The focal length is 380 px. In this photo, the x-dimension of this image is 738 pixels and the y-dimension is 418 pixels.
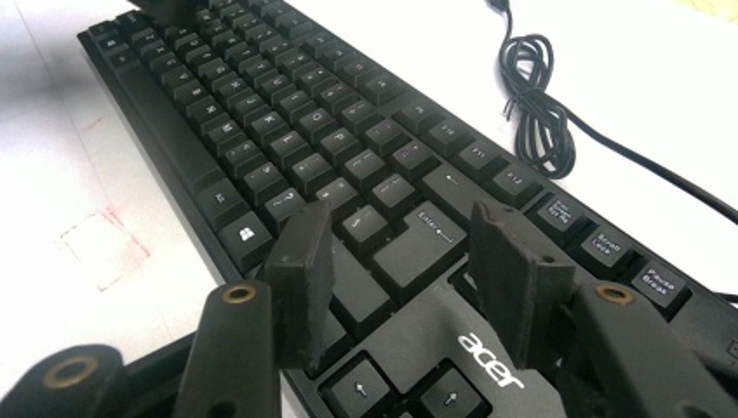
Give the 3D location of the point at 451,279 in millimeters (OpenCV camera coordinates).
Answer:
(30, 25, 135)

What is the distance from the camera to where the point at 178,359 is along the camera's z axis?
0.07 meters

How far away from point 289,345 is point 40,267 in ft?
0.51

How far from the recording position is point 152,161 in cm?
18.3

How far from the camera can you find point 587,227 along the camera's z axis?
0.14 meters

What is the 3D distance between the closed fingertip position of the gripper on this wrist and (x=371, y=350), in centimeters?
4.0

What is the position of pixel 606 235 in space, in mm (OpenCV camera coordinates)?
(88, 10, 138)

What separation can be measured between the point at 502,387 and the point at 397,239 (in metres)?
0.06

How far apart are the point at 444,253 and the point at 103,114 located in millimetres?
219

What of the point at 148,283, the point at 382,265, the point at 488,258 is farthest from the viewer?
the point at 148,283

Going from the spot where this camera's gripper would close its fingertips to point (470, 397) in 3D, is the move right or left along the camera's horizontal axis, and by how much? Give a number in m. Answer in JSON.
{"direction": "right", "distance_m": 0.021}

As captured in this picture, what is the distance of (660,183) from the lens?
179 mm

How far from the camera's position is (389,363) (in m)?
0.12

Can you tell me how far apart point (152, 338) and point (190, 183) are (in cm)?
6.5

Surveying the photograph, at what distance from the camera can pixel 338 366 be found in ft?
0.40

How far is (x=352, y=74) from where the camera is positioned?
0.20 meters

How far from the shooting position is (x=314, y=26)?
24.2 centimetres

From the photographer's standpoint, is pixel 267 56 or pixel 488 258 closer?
pixel 488 258

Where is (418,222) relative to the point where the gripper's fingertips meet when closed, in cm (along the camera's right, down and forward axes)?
(1.1, -0.3, 3.3)

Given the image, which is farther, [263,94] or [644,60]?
[644,60]

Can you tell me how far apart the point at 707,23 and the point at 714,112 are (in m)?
0.10

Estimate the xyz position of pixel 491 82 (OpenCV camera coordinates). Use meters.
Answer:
(0.076, -0.077, 0.229)

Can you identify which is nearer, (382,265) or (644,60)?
(382,265)

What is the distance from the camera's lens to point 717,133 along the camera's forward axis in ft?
0.65

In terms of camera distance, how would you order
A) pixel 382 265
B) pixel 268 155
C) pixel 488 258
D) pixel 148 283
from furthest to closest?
pixel 268 155 → pixel 148 283 → pixel 382 265 → pixel 488 258

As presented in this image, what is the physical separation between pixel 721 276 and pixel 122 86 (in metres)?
0.31

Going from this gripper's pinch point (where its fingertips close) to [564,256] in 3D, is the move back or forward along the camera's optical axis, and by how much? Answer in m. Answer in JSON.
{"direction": "back", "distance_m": 0.040}
